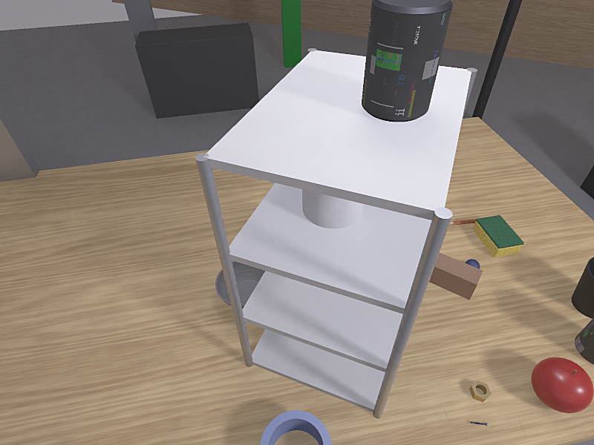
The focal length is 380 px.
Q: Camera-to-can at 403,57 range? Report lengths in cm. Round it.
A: 36 cm
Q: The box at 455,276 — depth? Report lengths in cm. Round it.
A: 73 cm
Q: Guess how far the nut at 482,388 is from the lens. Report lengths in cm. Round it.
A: 61 cm
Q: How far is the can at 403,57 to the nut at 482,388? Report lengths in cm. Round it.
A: 53 cm
